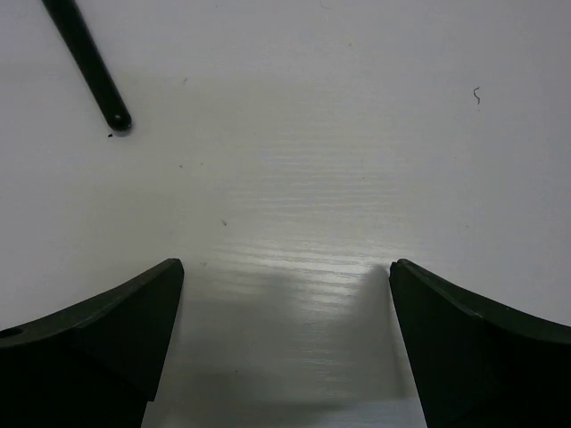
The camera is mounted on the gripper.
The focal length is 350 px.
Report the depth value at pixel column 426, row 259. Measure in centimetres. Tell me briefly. The range from the camera to pixel column 426, row 259 is 16.2 centimetres.
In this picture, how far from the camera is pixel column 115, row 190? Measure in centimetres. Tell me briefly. Pixel column 115, row 190 is at a depth of 15.9 centimetres.
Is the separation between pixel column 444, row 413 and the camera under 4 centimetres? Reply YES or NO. NO
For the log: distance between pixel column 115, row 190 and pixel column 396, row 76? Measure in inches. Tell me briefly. The straight-line distance between pixel column 115, row 190 and pixel column 396, row 76 is 5.9 inches.
